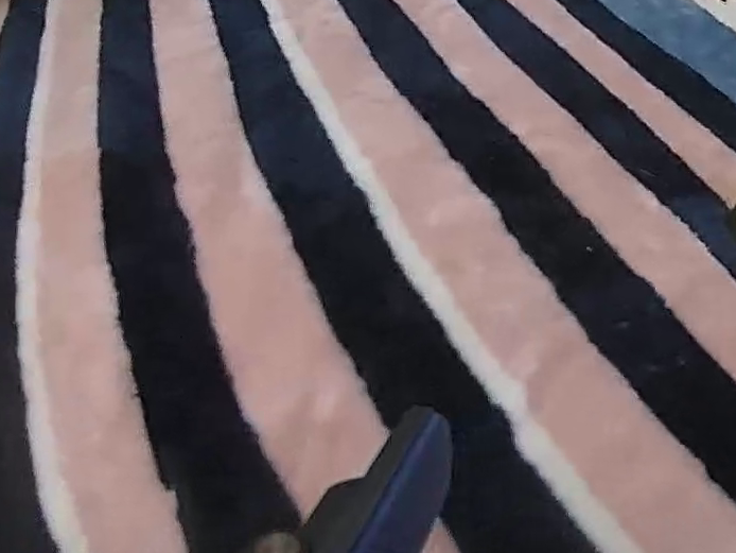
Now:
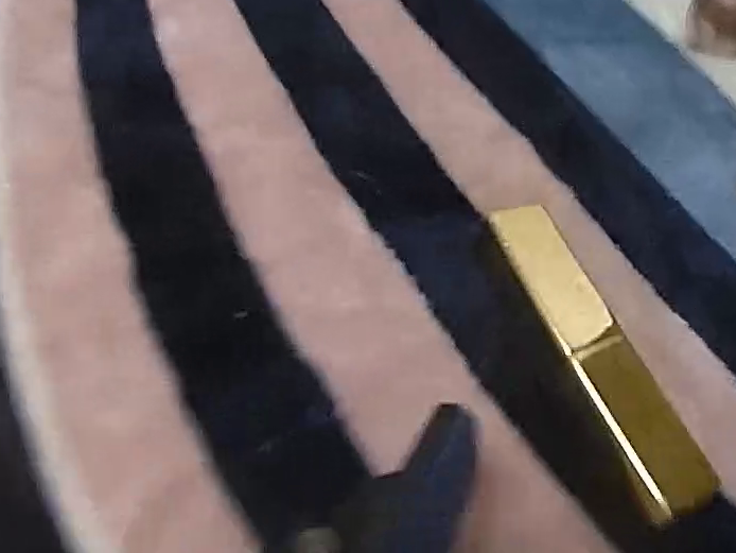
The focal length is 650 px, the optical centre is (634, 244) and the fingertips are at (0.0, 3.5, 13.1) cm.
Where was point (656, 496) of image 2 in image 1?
out of view
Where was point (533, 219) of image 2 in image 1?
out of view
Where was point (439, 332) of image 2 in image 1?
[718, 265]
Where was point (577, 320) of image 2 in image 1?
out of view
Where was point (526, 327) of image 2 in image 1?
out of view
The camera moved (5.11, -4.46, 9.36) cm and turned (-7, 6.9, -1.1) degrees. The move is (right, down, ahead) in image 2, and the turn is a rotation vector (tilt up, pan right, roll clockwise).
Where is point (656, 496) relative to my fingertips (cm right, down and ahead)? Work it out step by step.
Same point in image 1: out of view, so can't triangulate
Depth by eye ≈ 13.7 cm
Right of the camera ≈ 0.5 cm
Down from the camera ≈ 5.6 cm
Offset = (right, down, depth) - fingertips = (0.5, 5.6, 13.7) - (0.0, 3.5, 13.1) = (0.5, 2.1, 0.6) cm
Between the fingers? no
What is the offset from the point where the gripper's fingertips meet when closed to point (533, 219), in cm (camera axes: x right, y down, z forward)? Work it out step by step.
Same point in image 1: out of view, so can't triangulate
Depth by eye ≈ 17.3 cm
Right of the camera = (x - centre x) · depth / focal length = (533 - 634) · 17.3 / 650 = -2.7 cm
Down from the camera = (y - centre y) · depth / focal length = (219 - 244) · 17.3 / 650 = -0.7 cm
Offset = (right, down, depth) - fingertips = (-2.7, -0.7, 17.3) - (0.0, 3.5, 13.1) = (-2.7, -4.2, 4.2) cm
Between the fingers? no
